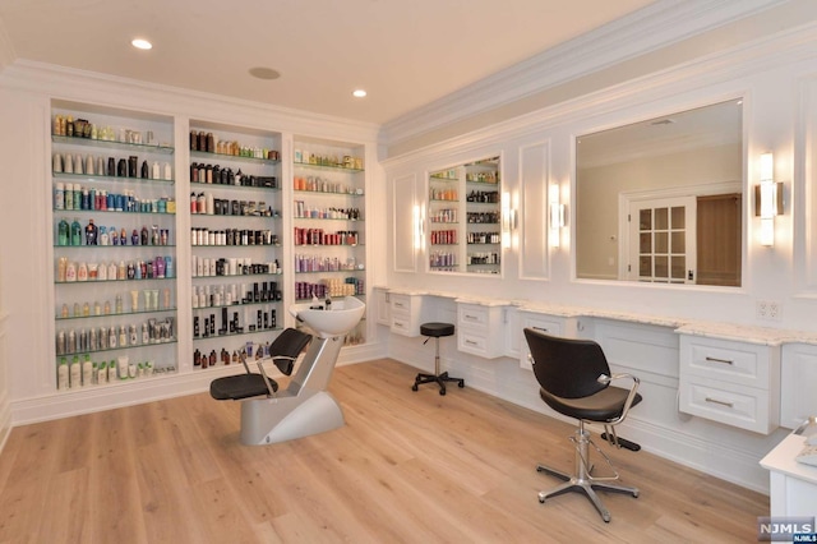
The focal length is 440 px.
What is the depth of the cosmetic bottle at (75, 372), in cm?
389.3
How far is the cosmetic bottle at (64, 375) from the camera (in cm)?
384.0
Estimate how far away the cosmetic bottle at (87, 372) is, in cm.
395.5
